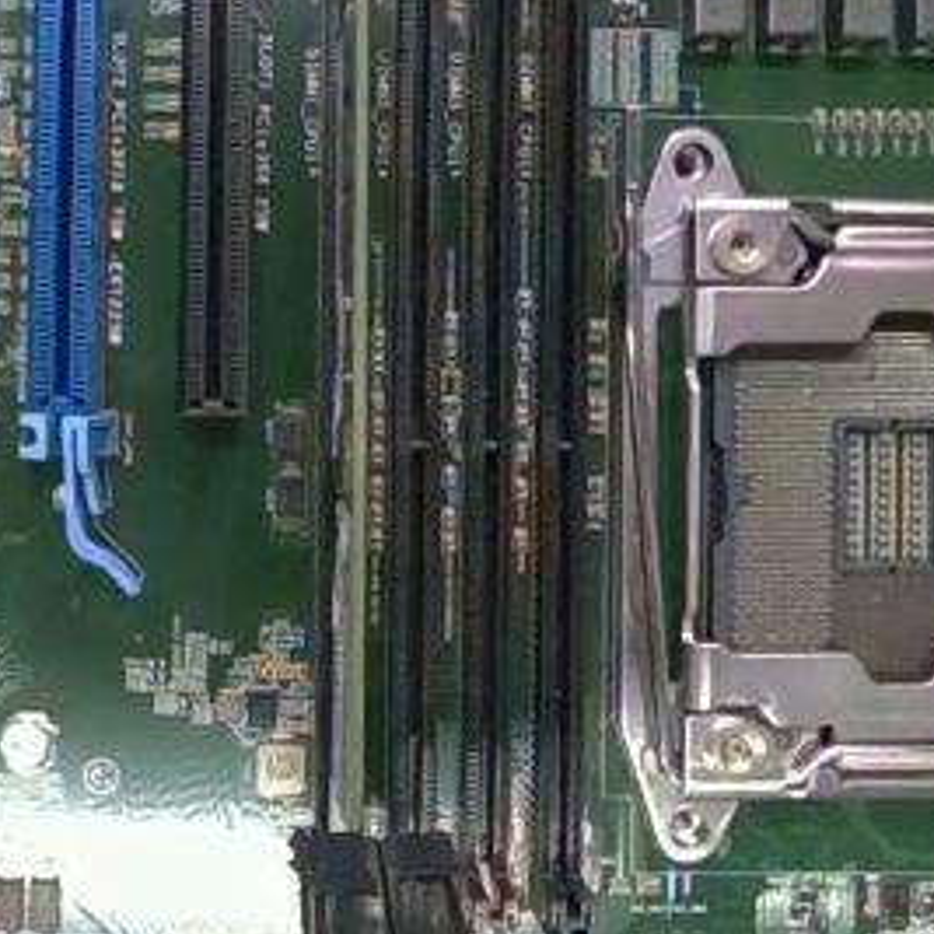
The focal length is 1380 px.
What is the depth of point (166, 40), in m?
0.198
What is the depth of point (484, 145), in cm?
19.7
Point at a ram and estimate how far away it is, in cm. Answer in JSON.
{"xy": [348, 355], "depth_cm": 19.6}
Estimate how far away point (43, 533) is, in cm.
19.6
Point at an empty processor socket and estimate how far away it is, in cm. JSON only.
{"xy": [900, 494], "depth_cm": 19.6}
